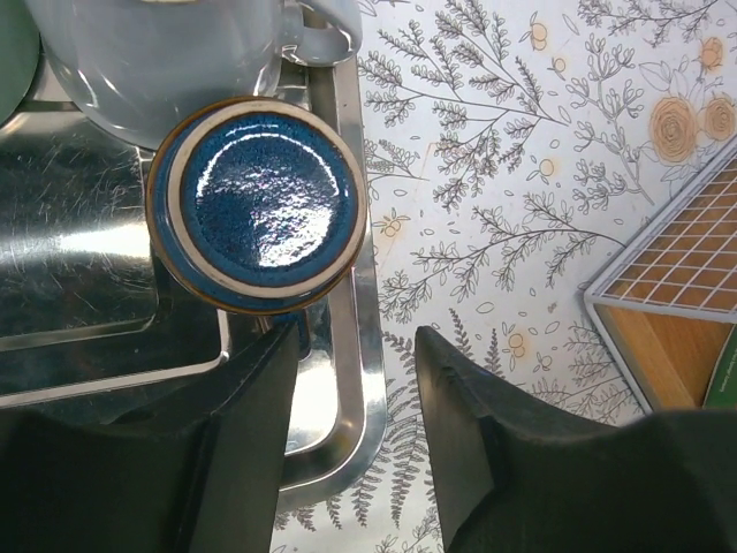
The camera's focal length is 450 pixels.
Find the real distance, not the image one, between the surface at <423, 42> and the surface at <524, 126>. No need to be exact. approx. 7 centimetres
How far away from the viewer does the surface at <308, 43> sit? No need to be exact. approx. 17 centimetres
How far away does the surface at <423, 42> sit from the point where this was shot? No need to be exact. approx. 21 centimetres
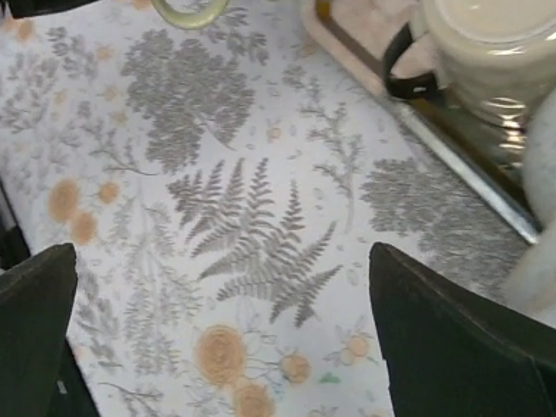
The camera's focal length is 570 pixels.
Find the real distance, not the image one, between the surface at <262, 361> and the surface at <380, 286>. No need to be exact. approx. 25 centimetres
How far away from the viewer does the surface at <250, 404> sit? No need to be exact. approx. 37 centimetres
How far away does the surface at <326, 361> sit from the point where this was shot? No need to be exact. approx. 35 centimetres
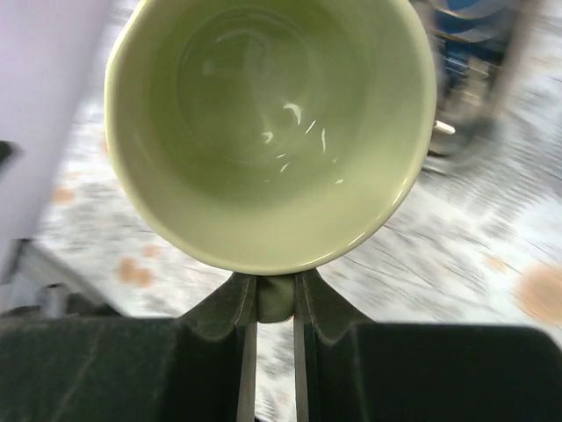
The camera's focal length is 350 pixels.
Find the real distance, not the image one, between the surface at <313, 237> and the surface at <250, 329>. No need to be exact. approx. 4 centimetres
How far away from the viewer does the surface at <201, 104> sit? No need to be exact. approx. 15 centimetres
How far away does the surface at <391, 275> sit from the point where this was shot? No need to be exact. approx. 33 centimetres
